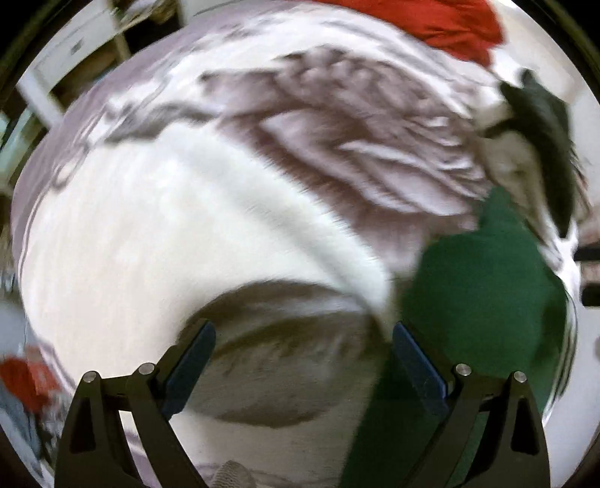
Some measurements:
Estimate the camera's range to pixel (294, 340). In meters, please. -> about 0.174 meters
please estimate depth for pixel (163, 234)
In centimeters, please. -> about 17.7 centimeters
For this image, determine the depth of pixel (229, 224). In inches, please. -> about 7.3 inches
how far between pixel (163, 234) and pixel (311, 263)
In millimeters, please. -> about 134 millimeters
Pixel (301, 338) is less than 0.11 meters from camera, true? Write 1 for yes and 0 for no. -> 0
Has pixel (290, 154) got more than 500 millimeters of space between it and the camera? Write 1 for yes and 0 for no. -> 0
